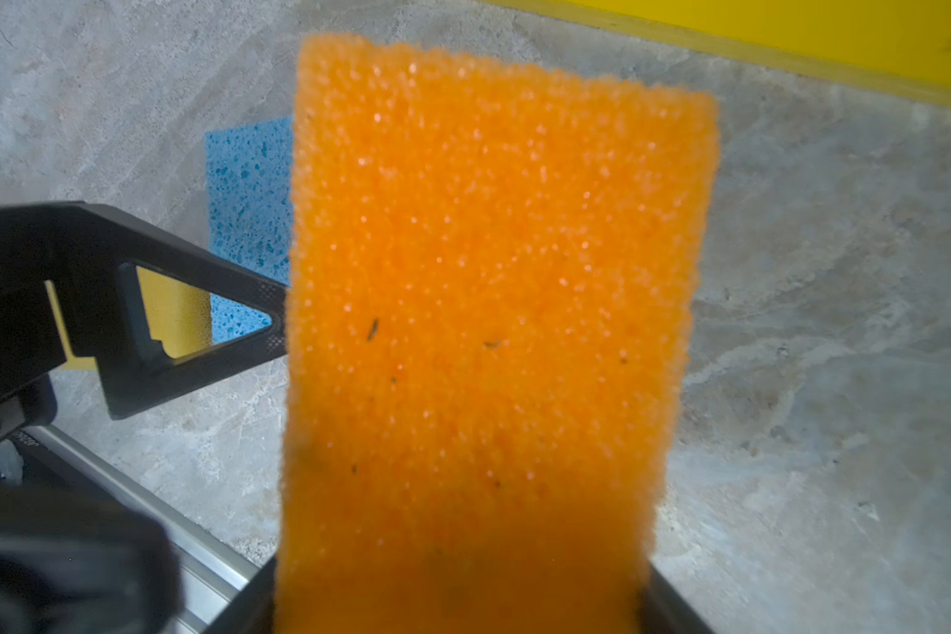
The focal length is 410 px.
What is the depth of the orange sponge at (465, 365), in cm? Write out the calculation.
Real span ≈ 6.4 cm
Edge pixels: (288, 359), (683, 374)
Apparent span = √((683 − 288)² + (374 − 359)²) = 395 px
Depth = focal length × real span ÷ apparent span = 410 × 6.4 ÷ 395 = 6.6 cm
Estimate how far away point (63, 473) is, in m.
0.276
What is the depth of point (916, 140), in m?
0.186
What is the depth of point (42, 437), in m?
0.288
